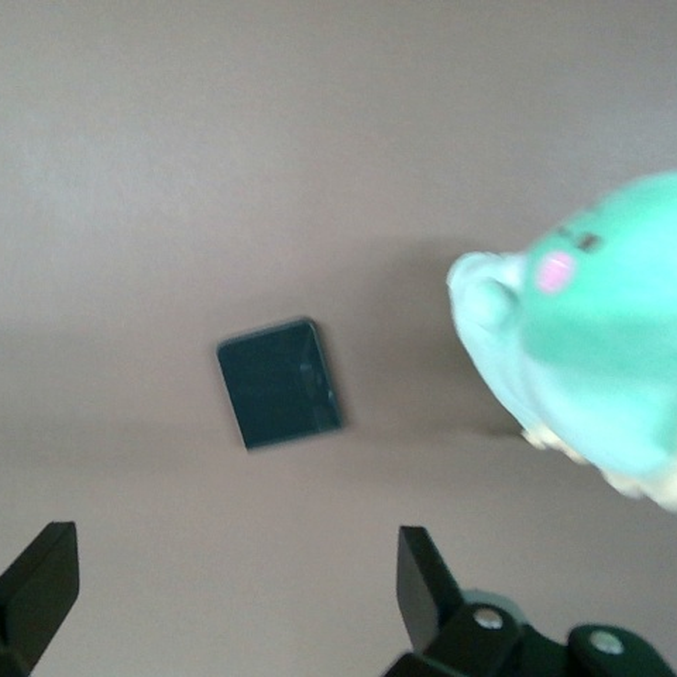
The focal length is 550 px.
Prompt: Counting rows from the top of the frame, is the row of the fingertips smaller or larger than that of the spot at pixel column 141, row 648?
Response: smaller

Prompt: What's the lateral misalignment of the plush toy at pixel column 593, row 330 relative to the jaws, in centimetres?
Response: 13.2 cm to the right

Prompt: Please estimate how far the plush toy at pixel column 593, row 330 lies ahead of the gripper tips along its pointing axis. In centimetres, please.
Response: 5.0 cm

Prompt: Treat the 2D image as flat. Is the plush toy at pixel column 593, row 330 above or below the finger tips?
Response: above

